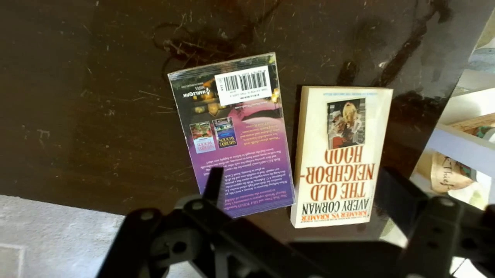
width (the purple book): 11 centimetres
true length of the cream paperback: 18 centimetres
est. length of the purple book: 18 centimetres
